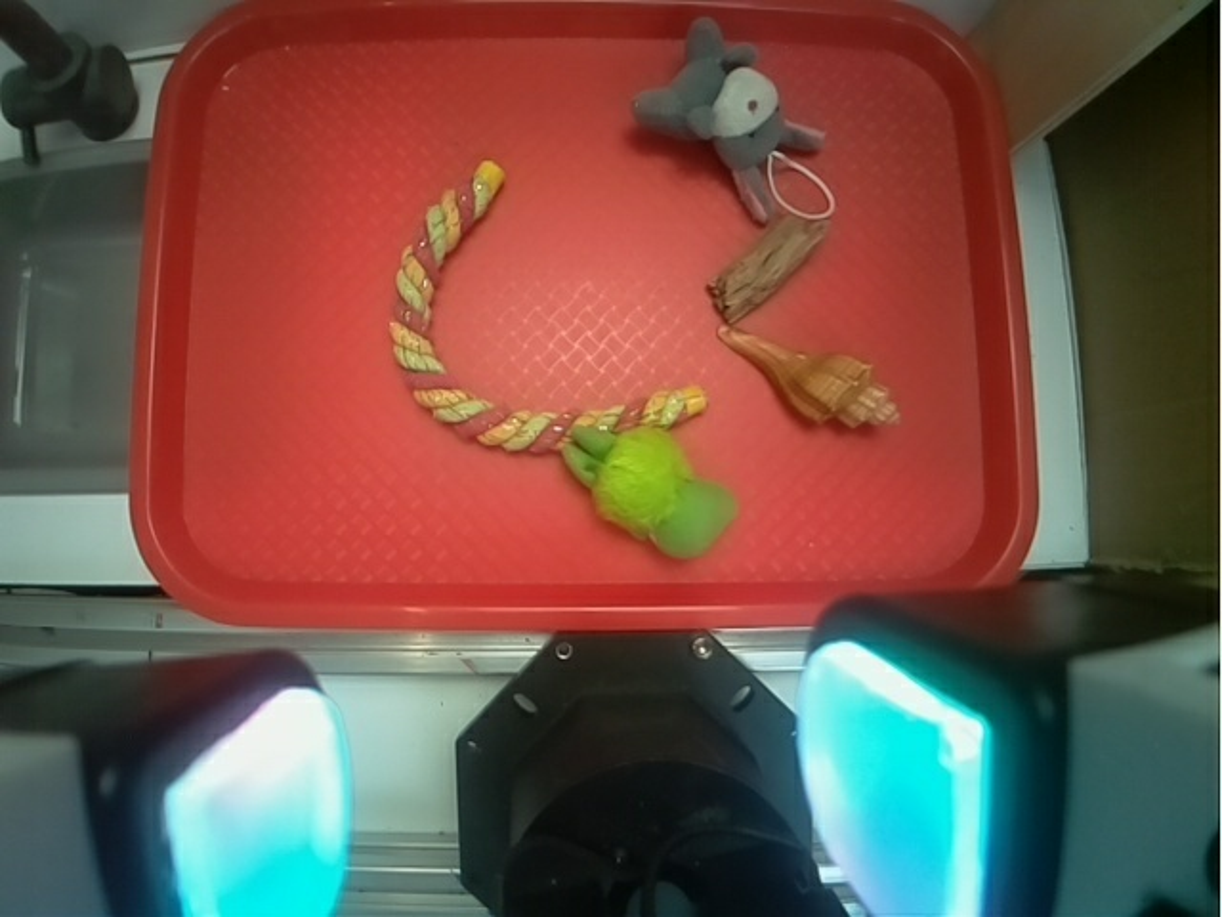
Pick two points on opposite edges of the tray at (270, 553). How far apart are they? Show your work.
Actual size: about 41.4 cm
Edge pixels: (140, 316), (1022, 316)
Size in pixels = 1022 - 140 = 882 px
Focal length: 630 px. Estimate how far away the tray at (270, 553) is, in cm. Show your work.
Distance from the camera = focal length * actual size / size in pixels = 630 * 41.4 / 882 = 29.6 cm
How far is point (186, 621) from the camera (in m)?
0.286
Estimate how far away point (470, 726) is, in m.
0.277
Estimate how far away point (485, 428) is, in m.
0.277
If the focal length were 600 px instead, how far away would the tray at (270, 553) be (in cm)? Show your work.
Distance from the camera = focal length * actual size / size in pixels = 600 * 41.4 / 882 = 28.2 cm
